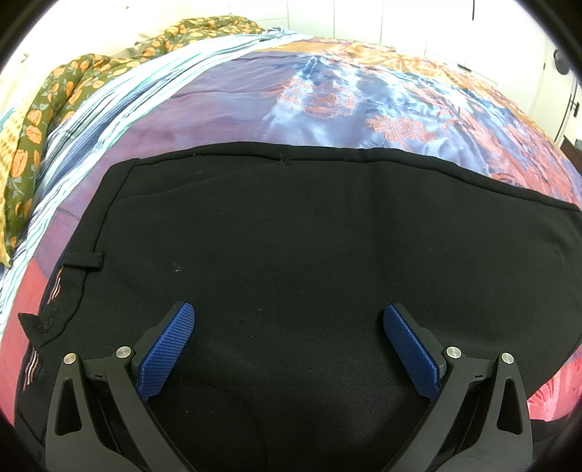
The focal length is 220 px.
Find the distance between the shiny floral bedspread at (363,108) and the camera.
21.3 cm
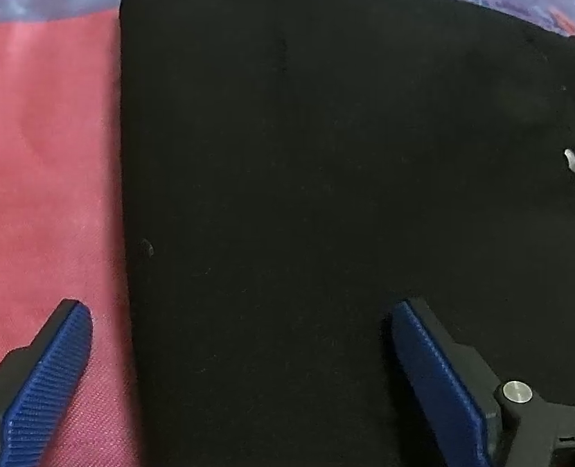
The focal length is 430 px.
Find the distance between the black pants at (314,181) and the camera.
12.9 cm
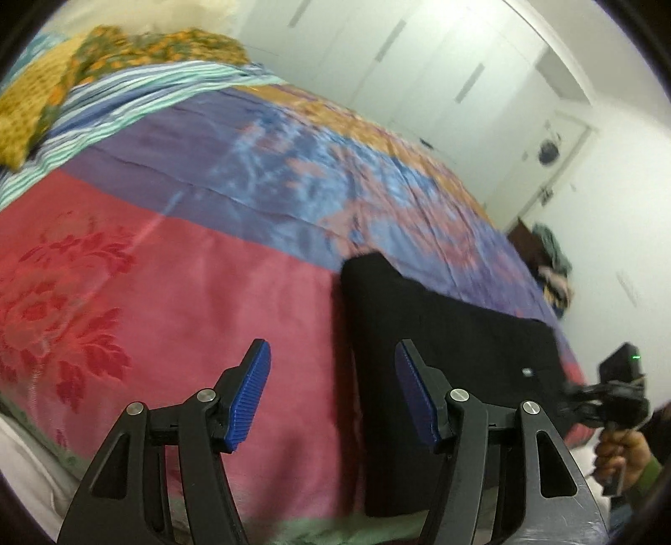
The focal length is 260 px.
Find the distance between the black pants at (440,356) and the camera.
21.3 cm
